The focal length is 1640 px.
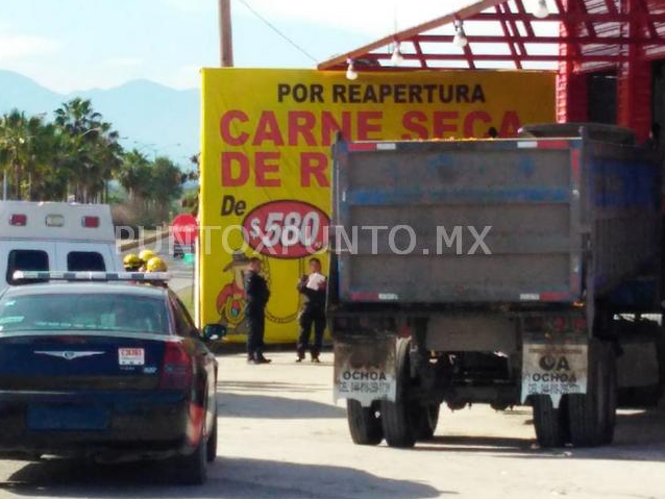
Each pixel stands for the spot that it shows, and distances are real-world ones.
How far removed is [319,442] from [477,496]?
400 cm

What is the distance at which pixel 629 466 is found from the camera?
13284mm

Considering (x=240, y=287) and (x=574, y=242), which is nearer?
(x=574, y=242)

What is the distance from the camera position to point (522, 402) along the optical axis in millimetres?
14377

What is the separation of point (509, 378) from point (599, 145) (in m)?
2.33

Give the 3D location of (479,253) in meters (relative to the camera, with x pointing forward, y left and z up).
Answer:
(14.39, -1.29, -0.04)

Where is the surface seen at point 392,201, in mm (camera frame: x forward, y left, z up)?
(14440, -527, 422)

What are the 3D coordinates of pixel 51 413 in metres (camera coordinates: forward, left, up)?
(11.01, 1.89, -1.10)

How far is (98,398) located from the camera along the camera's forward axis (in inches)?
434

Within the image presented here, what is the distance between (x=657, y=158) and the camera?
19.1 metres

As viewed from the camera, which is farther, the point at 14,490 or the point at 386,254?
the point at 386,254

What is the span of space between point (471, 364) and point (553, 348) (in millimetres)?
1298

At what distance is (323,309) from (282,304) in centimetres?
198

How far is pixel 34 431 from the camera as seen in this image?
1098cm

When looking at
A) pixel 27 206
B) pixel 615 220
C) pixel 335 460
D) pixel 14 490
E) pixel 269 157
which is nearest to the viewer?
pixel 14 490

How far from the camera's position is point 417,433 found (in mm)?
15693

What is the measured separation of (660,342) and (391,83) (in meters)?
10.8

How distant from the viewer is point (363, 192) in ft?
47.5

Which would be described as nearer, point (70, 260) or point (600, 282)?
point (600, 282)

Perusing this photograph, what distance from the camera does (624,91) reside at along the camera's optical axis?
2409 centimetres

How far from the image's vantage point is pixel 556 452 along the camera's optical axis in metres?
14.4

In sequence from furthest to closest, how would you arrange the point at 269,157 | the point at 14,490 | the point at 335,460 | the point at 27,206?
1. the point at 269,157
2. the point at 27,206
3. the point at 335,460
4. the point at 14,490

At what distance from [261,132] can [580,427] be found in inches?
552
